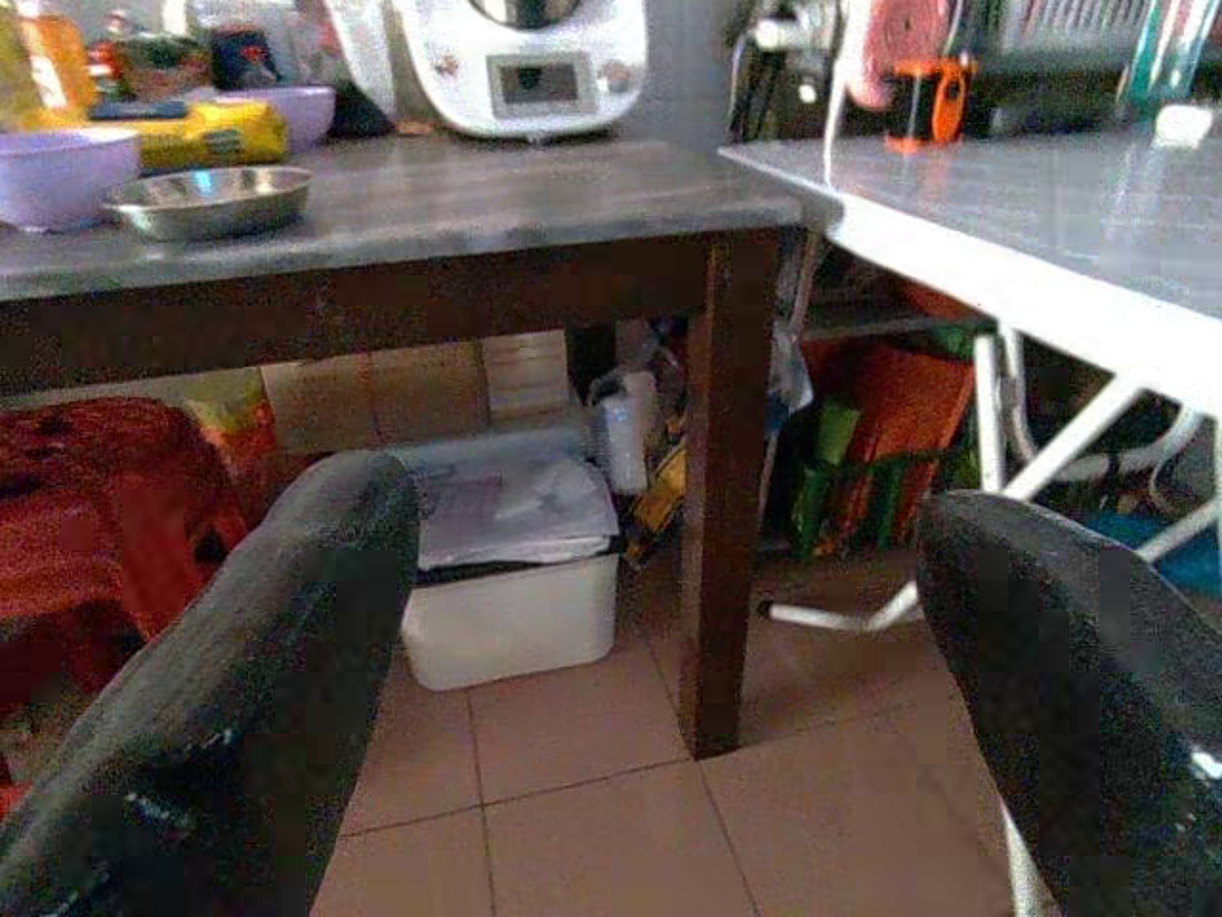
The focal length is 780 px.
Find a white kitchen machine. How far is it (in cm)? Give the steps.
Location: (506, 67)
Opposite edges: (415, 69), (646, 69)
Span in pixels = 646 - 415 = 231 px
Physical span ~ 27.3 cm
Depth = focal length * physical span / span in pixels = 780 * 27.3 / 231 = 92.2 cm
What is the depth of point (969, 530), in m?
0.092
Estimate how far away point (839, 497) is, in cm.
126.5
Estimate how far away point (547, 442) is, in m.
1.192
